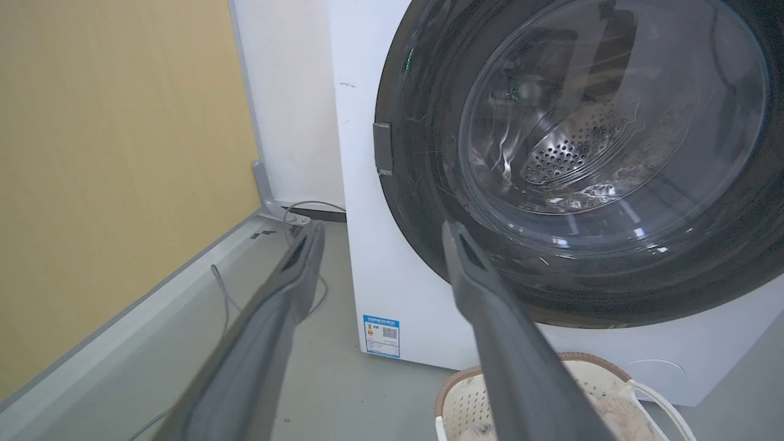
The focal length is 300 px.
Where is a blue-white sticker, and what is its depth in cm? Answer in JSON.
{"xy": [382, 329], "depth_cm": 55.8}
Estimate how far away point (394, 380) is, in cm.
58.6
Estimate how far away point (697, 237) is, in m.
0.34
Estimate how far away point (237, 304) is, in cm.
78.8
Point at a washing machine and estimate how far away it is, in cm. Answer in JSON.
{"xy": [565, 123], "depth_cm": 36.8}
